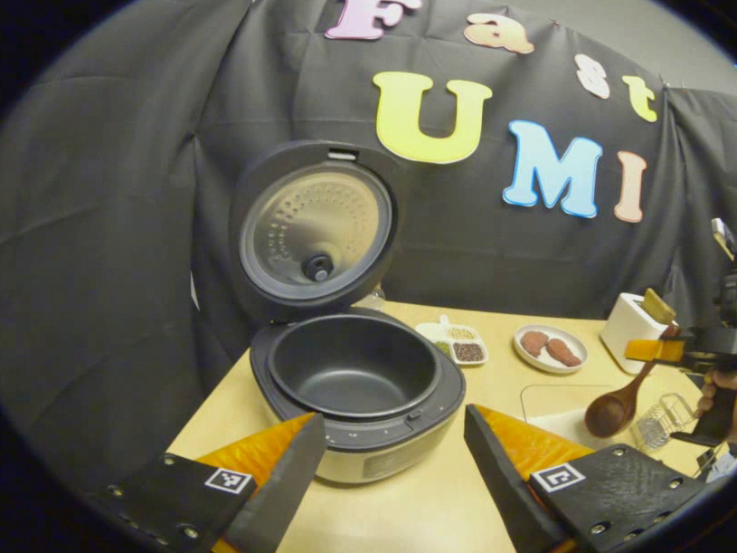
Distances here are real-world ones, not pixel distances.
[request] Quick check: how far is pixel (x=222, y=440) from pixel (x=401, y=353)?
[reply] Measured in 3D, the distance from pixel (x=222, y=440) to pixel (x=401, y=353) is 33.7 cm.
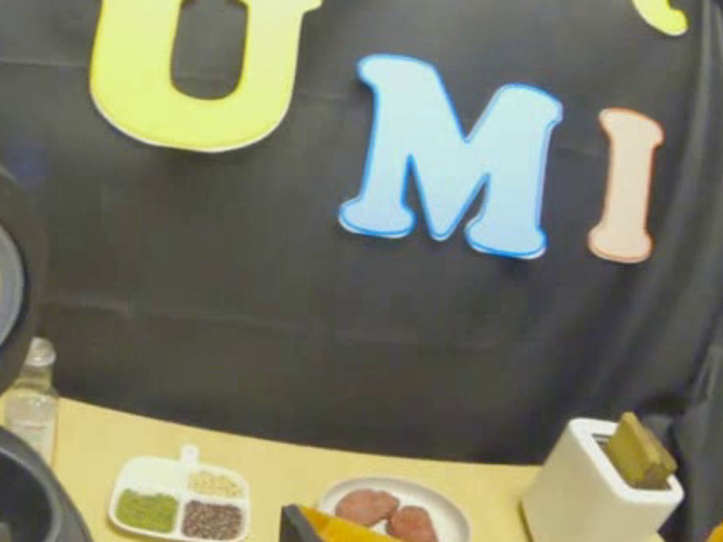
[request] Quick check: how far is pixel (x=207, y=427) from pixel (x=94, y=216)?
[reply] Measured in 3D, the distance from pixel (x=207, y=427) to pixel (x=94, y=216) is 44.2 cm.
